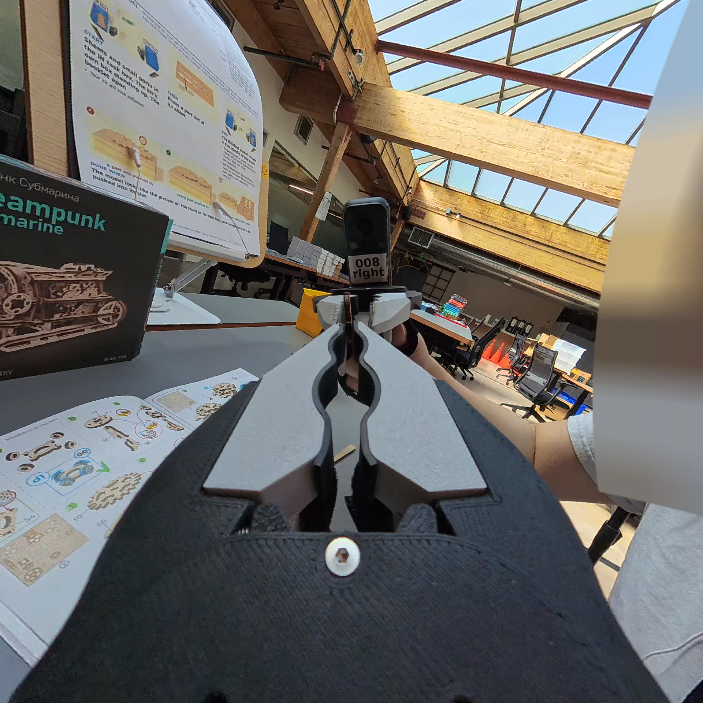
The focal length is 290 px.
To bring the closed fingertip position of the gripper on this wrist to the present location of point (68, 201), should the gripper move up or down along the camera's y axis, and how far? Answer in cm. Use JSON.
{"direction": "up", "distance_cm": 10.1}

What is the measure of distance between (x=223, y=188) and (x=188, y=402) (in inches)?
14.25

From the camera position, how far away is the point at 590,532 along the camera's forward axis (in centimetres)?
186.6

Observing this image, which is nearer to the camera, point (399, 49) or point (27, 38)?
point (27, 38)

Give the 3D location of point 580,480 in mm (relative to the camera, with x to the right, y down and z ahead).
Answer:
(277, 157, 357)

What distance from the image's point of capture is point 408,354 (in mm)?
312

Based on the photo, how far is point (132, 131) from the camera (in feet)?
1.151

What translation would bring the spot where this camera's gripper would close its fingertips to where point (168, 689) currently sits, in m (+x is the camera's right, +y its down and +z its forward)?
(-0.023, 0.058, -0.115)

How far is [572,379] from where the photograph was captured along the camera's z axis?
3.984m

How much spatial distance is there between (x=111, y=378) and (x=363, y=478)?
0.923ft

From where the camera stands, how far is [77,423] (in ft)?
0.726

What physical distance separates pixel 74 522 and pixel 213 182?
469 mm

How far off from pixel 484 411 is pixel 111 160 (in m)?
0.539

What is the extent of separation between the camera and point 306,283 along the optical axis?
4.053 meters

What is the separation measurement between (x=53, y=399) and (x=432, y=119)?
5.250 meters

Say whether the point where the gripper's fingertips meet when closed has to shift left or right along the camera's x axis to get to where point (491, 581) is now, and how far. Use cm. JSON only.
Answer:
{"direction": "right", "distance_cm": 2.3}

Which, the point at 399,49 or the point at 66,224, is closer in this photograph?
the point at 66,224

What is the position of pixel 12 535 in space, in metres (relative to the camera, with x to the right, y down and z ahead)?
(-0.179, 0.097, 0.156)

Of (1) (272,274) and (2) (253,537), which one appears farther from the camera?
(1) (272,274)

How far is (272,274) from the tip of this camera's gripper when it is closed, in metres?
3.396

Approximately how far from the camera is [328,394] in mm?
106

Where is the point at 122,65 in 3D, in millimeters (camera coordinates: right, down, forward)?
(-259, -322, 333)

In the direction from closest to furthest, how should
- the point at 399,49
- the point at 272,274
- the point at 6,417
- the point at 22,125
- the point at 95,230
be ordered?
the point at 6,417
the point at 95,230
the point at 22,125
the point at 272,274
the point at 399,49

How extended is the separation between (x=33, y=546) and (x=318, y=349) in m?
0.191

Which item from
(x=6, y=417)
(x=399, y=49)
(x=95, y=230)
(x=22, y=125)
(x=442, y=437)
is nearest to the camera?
(x=442, y=437)

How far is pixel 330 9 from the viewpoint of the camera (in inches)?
130.72

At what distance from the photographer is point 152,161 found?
0.375m
